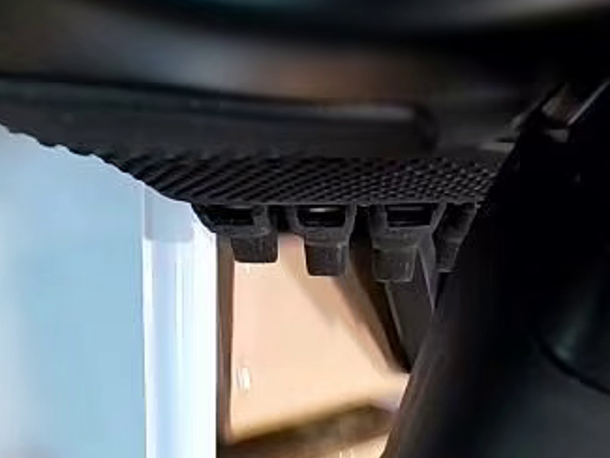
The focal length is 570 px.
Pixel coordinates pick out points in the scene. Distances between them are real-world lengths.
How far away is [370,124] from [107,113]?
2.8 centimetres

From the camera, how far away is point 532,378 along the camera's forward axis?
0.196ft

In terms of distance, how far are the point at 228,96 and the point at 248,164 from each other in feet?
0.094

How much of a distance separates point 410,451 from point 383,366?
0.389 metres

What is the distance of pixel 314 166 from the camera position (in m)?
0.088

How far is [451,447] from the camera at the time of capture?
0.224 feet

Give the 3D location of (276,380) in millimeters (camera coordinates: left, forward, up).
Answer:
(19, 374, -101)

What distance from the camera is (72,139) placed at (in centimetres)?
7.3

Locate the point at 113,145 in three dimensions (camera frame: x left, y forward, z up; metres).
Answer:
(0.023, 0.074, 0.010)

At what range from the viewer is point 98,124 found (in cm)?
6.9

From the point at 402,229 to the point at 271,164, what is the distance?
4.6 cm

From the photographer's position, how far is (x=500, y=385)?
0.205ft

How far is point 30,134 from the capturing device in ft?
0.239

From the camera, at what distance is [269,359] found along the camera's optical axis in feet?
1.207

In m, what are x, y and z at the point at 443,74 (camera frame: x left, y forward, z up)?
(-0.013, 0.055, 0.014)

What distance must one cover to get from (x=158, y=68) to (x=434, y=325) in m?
0.045

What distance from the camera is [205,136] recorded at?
6.8cm

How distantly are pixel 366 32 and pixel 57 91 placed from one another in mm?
33
